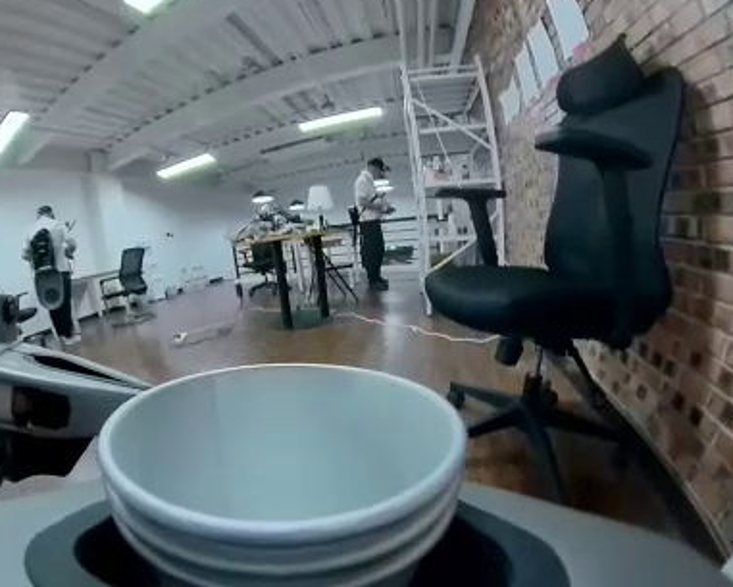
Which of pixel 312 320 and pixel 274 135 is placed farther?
pixel 274 135

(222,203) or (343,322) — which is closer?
(343,322)

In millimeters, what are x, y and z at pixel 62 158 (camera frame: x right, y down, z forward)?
(-4038, -2107, 2523)

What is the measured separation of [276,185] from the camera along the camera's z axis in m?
5.08

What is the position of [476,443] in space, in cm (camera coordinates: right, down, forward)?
(36.1, 45.4, 84.5)

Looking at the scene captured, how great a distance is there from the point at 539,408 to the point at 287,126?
500.3cm

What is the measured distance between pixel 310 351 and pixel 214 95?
134.91 inches

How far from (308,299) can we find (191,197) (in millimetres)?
3551

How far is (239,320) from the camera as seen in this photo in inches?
98.27

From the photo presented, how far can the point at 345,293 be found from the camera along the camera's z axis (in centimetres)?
337.7

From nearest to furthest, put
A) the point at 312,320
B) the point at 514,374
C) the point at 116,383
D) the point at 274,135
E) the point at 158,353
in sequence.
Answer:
the point at 116,383 → the point at 514,374 → the point at 158,353 → the point at 312,320 → the point at 274,135

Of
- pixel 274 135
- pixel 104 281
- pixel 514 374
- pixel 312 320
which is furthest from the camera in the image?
pixel 274 135

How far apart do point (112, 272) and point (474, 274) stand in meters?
4.28

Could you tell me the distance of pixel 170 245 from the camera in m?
4.39

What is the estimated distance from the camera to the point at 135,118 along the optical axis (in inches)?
110.33

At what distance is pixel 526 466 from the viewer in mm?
728

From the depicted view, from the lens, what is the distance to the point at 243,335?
202.8 cm

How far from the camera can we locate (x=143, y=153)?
10.485ft

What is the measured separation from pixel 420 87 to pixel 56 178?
453.5 cm

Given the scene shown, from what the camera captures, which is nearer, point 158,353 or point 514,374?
point 514,374

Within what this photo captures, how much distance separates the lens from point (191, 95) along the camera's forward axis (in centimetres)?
284.6

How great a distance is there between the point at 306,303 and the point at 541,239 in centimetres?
220.6

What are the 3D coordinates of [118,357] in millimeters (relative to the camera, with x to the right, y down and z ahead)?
(-1855, 451, 1647)
